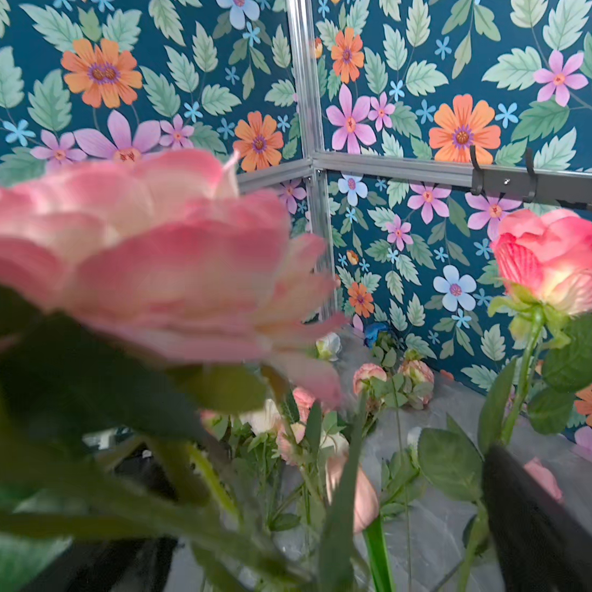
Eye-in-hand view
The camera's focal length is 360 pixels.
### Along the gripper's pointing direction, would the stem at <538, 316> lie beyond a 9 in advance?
No.

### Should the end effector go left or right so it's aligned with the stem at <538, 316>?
Right.

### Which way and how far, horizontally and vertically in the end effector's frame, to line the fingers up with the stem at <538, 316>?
Right by 5.0 in / down by 1.4 in.

